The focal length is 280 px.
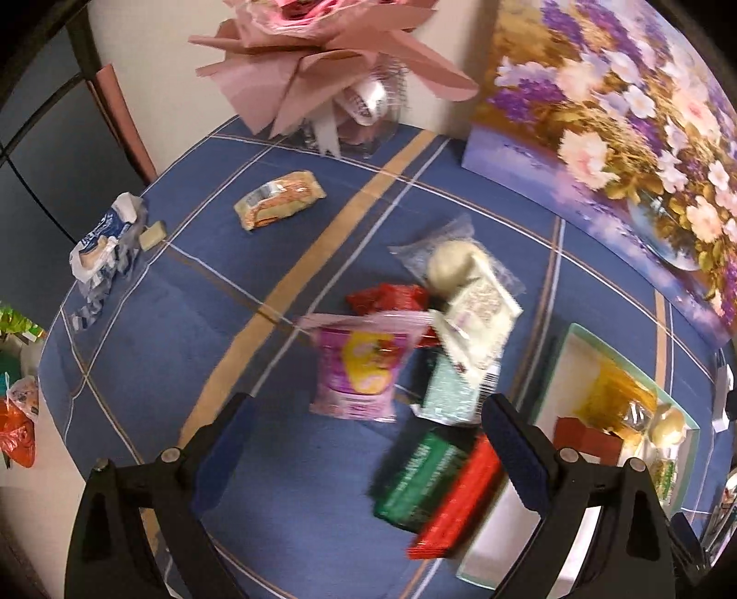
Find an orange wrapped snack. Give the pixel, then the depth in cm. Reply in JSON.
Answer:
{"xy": [279, 201], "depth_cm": 28.1}

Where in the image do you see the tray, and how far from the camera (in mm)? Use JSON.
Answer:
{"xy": [569, 350], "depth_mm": 221}

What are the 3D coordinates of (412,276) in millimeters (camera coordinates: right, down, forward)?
(43, -38, 264)

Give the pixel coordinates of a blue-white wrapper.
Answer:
(104, 244)

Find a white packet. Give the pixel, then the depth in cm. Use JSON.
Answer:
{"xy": [475, 314], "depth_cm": 19.0}

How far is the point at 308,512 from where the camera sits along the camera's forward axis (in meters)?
0.178

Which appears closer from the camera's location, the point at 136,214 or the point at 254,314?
the point at 254,314

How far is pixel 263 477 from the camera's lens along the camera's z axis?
0.190 m

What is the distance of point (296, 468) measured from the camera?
19.4 cm

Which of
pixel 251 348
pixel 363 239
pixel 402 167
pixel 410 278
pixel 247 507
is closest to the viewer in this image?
pixel 247 507

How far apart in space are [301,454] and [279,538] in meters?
0.079

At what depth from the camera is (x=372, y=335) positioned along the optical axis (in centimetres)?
14.4

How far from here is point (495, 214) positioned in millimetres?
300

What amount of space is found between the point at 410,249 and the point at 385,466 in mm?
186

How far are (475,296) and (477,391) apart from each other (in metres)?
0.070

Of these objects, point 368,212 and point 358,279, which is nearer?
point 358,279

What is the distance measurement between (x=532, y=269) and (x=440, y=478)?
0.229 m

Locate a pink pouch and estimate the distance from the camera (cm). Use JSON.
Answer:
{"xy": [359, 373], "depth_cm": 14.9}

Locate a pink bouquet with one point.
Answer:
[323,60]

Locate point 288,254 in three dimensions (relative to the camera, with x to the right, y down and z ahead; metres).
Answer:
(-0.081, -0.063, 0.279)

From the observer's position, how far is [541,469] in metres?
0.061

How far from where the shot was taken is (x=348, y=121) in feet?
0.983

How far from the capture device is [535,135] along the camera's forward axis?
246mm
